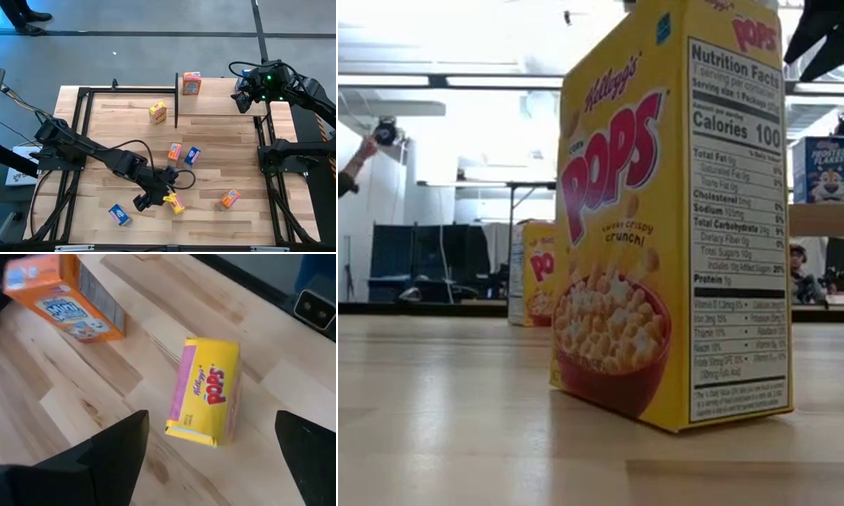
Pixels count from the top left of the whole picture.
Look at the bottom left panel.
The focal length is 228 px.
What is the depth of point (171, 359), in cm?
30.6
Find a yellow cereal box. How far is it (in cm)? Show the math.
Pixel: (204, 390)
Edge pixels: (195, 441), (220, 339)
Apparent span = sqrt((220 - 195)^2 + (441 - 339)^2) = 105 px
Actual span: about 7.3 cm
Depth = focal length * actual span / apparent span = 228 * 7.3 / 105 = 15.9 cm
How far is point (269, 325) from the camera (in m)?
0.290
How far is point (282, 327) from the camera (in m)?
0.285
